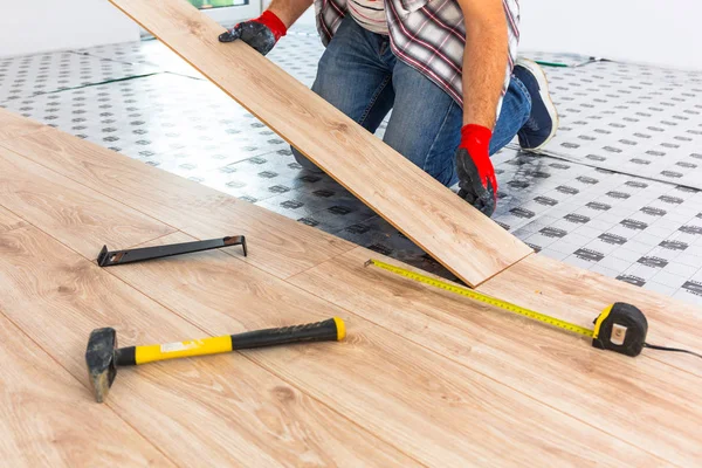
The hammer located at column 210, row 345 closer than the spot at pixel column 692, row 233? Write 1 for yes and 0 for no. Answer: 1
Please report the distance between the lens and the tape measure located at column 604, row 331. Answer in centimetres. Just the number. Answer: 131.8
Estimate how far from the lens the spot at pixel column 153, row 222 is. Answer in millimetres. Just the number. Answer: 1658
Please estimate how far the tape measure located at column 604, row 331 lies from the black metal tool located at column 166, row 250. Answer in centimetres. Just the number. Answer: 65.7
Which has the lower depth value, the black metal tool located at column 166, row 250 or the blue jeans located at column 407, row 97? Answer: black metal tool
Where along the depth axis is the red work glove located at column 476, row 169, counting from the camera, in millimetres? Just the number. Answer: 1673
